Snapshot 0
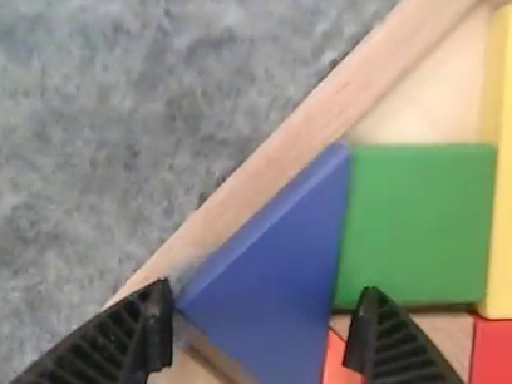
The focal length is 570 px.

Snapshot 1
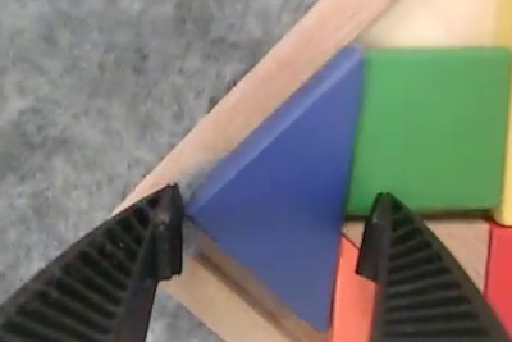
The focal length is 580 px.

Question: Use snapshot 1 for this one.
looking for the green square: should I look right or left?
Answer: right

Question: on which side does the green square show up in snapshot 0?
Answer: right

